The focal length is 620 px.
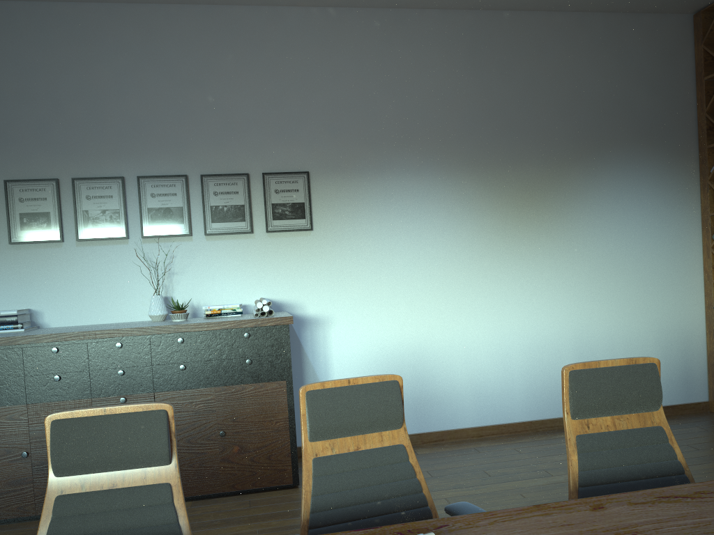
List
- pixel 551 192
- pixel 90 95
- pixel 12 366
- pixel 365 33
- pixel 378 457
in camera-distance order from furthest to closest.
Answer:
pixel 551 192 > pixel 365 33 > pixel 90 95 > pixel 12 366 > pixel 378 457

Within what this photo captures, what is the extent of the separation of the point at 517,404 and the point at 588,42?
10.8 ft

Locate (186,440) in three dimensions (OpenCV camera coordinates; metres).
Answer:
(-1.17, 1.00, 4.25)

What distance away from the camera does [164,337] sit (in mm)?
4206

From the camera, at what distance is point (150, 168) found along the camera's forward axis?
4865 mm

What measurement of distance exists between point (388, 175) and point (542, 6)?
2.00 m

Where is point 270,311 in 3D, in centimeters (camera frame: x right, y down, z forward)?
(-67, 12, 483)

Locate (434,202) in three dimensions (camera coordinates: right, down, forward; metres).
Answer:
(0.66, -0.80, 5.30)

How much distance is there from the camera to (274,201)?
16.5 ft

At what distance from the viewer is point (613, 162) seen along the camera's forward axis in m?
5.61

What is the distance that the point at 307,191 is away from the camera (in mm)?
5076

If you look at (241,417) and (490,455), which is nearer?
(241,417)

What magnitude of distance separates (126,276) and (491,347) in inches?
122

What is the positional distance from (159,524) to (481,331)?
3.88 meters

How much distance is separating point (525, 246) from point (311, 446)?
379 centimetres

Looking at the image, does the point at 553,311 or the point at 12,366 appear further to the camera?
the point at 553,311

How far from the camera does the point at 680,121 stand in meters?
5.72

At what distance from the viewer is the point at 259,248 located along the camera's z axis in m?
5.04

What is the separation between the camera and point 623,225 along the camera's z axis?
222 inches

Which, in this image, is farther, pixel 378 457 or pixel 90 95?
pixel 90 95

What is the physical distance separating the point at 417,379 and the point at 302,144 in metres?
2.20

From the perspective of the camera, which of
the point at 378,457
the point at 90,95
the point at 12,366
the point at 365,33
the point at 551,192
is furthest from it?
the point at 551,192

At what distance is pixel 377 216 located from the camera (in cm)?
521
